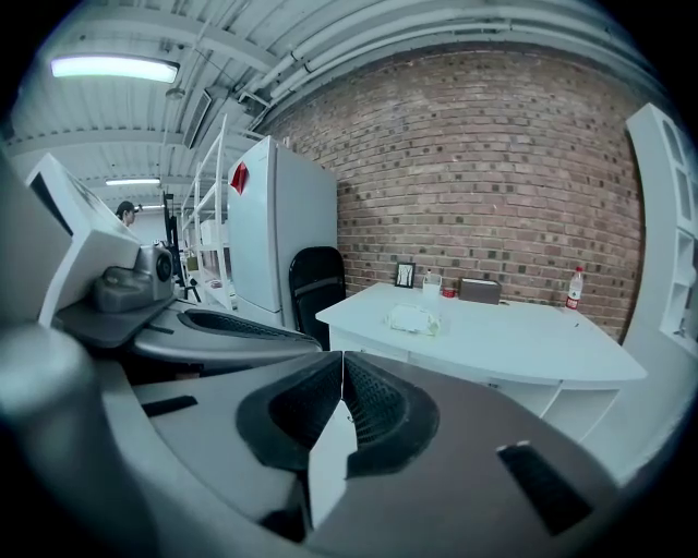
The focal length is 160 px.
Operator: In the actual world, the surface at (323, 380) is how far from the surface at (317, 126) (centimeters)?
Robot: 169.2 centimeters
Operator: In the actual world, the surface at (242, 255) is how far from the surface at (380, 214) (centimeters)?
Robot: 86.0 centimeters
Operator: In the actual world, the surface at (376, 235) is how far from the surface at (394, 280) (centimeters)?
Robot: 30.7 centimeters
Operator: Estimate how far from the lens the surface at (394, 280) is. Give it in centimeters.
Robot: 101.8 centimeters
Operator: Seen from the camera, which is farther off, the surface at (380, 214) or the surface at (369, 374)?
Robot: the surface at (380, 214)
